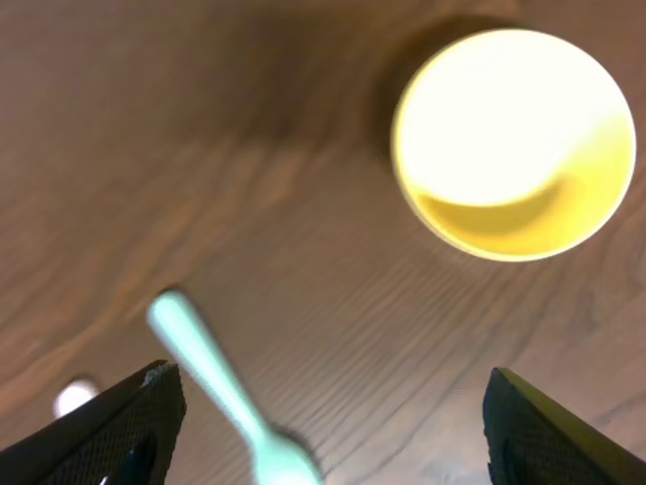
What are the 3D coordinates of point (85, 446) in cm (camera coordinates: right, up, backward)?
(-3.6, -3.1, -6.5)

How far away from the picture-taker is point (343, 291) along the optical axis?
0.884 ft

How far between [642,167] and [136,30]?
334 mm

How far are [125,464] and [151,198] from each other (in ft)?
0.75

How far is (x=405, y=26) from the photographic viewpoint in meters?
0.28

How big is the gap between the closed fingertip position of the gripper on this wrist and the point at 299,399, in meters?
0.18

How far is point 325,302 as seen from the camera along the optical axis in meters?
0.27

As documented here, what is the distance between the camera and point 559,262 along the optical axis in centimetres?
26.1

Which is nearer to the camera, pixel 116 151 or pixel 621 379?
pixel 621 379

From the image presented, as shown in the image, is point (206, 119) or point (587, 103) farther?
point (206, 119)

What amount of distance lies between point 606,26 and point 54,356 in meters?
0.41

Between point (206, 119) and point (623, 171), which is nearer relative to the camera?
point (623, 171)

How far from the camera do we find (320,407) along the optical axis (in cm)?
26.6

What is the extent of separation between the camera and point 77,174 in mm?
287

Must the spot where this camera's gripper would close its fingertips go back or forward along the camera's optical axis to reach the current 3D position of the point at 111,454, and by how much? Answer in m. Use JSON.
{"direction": "back", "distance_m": 0.024}

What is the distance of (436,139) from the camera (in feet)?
0.87

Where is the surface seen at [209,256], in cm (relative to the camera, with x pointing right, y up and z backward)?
(-7.2, -0.9, -27.7)

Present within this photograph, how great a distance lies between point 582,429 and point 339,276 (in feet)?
0.68

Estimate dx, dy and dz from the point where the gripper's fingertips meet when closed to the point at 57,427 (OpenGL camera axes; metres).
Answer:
(-0.043, 0.005, 0.025)

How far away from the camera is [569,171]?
9.98 inches

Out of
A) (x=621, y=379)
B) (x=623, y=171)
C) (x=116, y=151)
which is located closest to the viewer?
(x=623, y=171)

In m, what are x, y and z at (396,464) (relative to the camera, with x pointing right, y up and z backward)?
(0.044, -0.132, -0.260)

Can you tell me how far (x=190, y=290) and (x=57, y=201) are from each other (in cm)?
10.8

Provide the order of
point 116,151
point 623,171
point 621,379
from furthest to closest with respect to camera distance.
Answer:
1. point 116,151
2. point 621,379
3. point 623,171

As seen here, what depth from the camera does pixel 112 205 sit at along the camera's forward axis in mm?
284

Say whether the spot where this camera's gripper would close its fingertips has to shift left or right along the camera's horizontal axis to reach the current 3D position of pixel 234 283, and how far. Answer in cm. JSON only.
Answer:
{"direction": "left", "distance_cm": 5.6}

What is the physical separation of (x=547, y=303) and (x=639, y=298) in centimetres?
5.4
